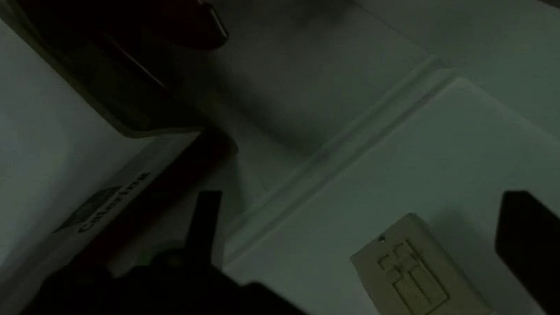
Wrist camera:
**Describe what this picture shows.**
A dim close-up shows black gripper parts over a pale surface, with a beige block bearing a raised or engraved design at the bottom and a printed, light-coloured item on the left.

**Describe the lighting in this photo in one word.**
Dark

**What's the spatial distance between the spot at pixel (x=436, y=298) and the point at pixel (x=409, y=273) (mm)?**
29

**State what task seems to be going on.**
The gripper seems to be positioned near a beige block, perhaps to pick it up, though the task isn't certain.

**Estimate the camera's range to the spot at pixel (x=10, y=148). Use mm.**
474

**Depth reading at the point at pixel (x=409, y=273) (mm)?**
410

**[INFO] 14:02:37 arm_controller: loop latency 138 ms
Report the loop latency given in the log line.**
The loop latency is 138 ms.

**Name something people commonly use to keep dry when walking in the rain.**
An umbrella

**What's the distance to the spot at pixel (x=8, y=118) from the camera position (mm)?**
470

